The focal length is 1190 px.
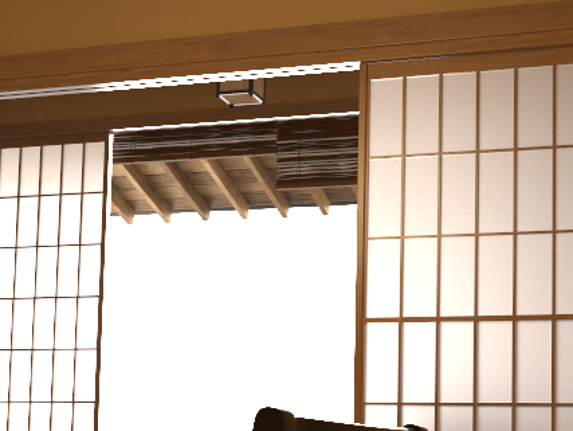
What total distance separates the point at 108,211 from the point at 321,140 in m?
1.24

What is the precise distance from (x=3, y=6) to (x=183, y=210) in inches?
140

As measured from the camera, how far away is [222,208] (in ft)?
27.2

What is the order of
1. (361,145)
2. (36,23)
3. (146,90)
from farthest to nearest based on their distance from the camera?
(146,90) > (36,23) > (361,145)

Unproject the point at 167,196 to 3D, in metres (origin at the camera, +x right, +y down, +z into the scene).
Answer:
(-0.81, -0.12, 8.22)

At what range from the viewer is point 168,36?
15.3ft

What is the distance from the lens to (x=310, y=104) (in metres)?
6.25

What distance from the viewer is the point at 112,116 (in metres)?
6.63

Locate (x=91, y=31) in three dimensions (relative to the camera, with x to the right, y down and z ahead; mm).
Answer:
(-759, -711, 4790)

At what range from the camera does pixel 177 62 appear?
461 cm

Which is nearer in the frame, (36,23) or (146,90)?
(36,23)

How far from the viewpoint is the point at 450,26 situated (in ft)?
14.0

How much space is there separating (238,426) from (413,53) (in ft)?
28.5

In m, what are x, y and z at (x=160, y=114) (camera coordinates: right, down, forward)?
(-0.68, -0.53, 6.53)

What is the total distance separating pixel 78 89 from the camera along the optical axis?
481cm

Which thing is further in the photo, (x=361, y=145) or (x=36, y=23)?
(x=36, y=23)

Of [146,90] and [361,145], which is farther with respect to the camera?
[146,90]

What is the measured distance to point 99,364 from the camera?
6.36m

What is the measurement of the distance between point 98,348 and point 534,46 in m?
3.17

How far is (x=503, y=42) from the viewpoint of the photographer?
422 centimetres

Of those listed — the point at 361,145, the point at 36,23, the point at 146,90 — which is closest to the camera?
the point at 361,145

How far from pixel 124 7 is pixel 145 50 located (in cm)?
22

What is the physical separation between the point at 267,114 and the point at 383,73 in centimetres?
199
